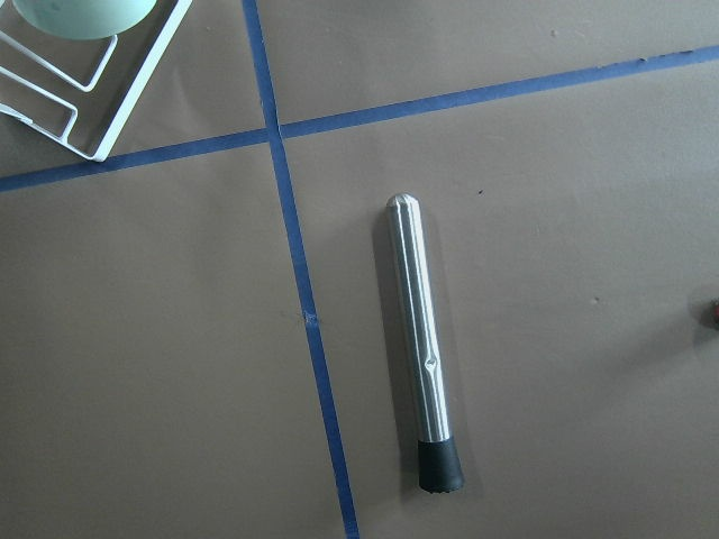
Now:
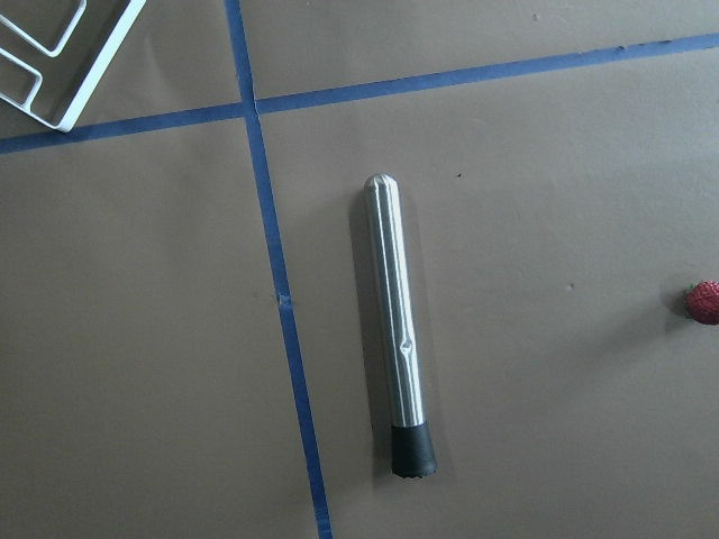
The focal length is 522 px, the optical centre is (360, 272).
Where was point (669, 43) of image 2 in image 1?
[690, 53]
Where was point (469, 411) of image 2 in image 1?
[495, 425]
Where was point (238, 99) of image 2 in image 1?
[263, 125]
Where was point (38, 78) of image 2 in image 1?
[74, 112]
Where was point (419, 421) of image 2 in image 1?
[445, 436]
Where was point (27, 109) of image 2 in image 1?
[64, 141]
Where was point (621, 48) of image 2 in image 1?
[642, 61]
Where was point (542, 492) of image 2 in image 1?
[570, 506]
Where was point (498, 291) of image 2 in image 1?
[522, 306]
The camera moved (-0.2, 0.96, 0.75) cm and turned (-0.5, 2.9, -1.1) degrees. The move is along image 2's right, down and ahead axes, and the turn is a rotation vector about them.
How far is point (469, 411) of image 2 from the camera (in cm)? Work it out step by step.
In image 1: (495, 425)
Lens distortion: small
With the camera's turn undone = (495, 425) rotated by (0.5, -2.9, 1.1) degrees = (464, 421)
Parallax in y = 421 - 411 = 10 px
Pixels from centre = 421 - 272 = 149 px
Depth = (focal length * move down - pixels from centre * move ahead) / parallax = (522 * 0.96 - 149 * 0.75) / 10 = (501.12 - 111.75) / 10 = 389.37 / 10 = 38.9 cm
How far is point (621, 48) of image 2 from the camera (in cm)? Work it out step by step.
In image 1: (642, 61)
Lens distortion: small
With the camera's turn undone = (642, 61) rotated by (0.5, -2.9, 1.1) degrees = (614, 66)
Parallax in y = 66 - 48 = 18 px
Pixels from centre = 66 - 272 = -206 px
Depth = (focal length * move down - pixels from centre * move ahead) / parallax = (522 * 0.96 - (-206) * 0.75) / 18 = (501.12 - (-154.5)) / 18 = 655.62 / 18 = 36.4 cm
